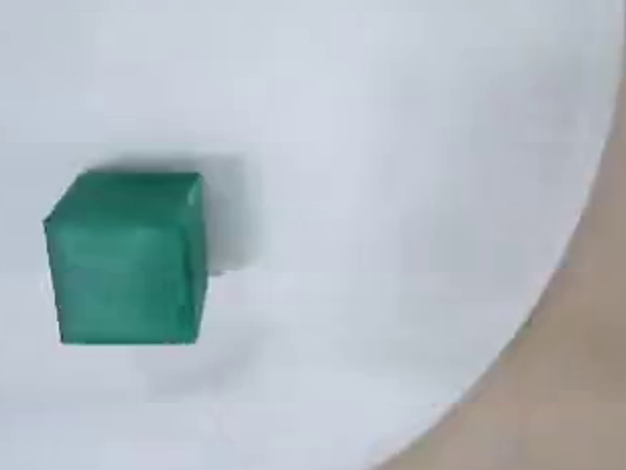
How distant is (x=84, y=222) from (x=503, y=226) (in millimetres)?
76

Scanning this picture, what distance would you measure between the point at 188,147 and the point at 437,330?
5.9cm

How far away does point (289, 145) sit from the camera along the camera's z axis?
133 mm

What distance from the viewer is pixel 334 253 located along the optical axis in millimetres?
139

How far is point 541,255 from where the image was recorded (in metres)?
0.138

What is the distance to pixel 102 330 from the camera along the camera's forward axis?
0.391 ft

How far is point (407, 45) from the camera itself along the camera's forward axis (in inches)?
5.02

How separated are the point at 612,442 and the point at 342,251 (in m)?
0.072

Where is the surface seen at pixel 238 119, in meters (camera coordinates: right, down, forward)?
(-0.014, -0.021, 0.130)

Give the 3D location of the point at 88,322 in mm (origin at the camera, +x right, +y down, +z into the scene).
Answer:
(-39, 15, 118)

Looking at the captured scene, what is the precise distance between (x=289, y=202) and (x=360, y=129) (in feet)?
0.061

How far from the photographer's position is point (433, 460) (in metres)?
0.159

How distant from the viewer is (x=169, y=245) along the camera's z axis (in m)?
0.115

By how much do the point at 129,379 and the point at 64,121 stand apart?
5.6cm

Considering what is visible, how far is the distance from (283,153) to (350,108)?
0.047 ft

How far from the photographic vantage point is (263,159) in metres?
0.133

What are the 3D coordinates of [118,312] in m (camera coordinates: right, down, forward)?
(-0.033, 0.013, 0.119)

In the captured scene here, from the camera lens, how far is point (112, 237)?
0.374 ft
